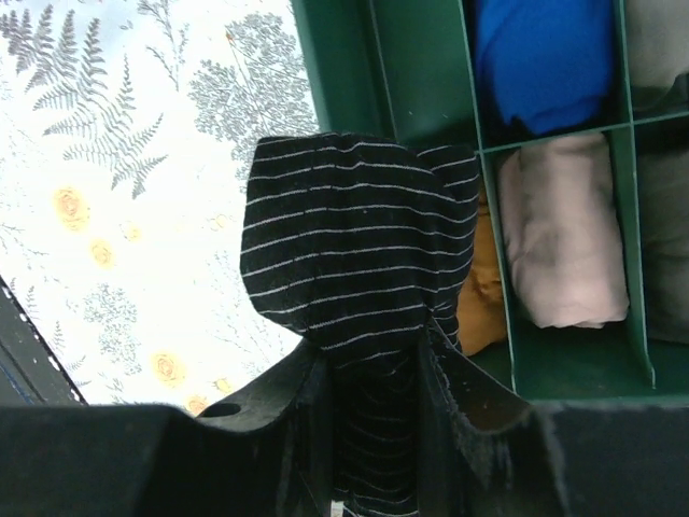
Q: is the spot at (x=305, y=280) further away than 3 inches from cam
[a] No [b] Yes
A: [b] Yes
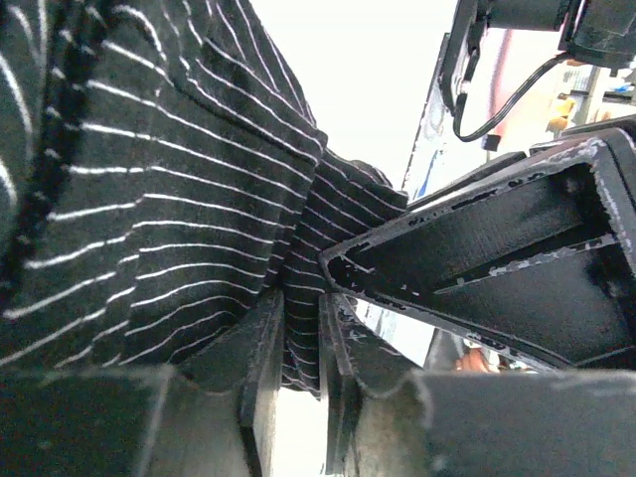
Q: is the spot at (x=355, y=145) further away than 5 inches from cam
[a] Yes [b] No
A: [a] Yes
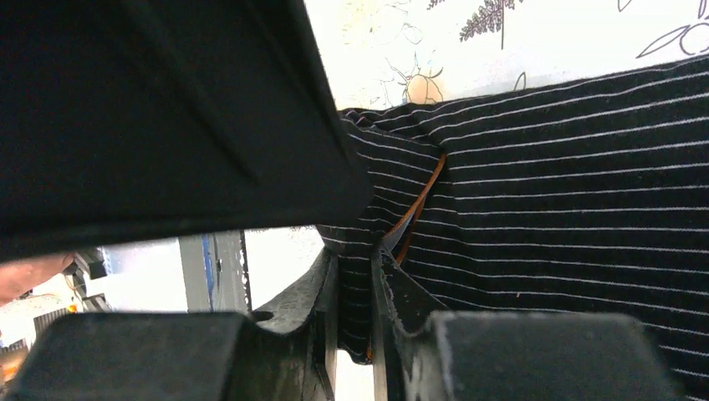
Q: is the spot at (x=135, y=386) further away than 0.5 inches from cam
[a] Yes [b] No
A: [a] Yes
